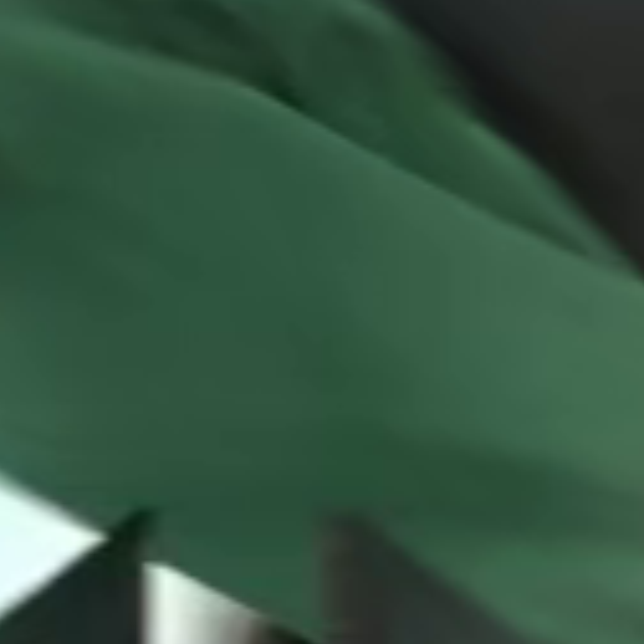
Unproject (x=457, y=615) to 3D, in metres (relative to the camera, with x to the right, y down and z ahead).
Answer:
(0.017, 0.038, 0.152)

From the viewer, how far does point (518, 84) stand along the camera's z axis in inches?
13.76

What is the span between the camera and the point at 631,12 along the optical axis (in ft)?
1.127

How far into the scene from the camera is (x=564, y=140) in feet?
1.155

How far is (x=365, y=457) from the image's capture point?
0.334 meters

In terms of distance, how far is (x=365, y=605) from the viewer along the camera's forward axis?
0.165 meters

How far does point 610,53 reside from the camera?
0.346 m

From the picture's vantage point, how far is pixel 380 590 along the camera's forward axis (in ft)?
0.528

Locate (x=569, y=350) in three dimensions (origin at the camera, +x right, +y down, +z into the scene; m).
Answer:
(0.069, 0.008, 0.334)

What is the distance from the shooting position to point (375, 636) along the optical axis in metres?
0.159

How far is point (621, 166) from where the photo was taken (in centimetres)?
35.3
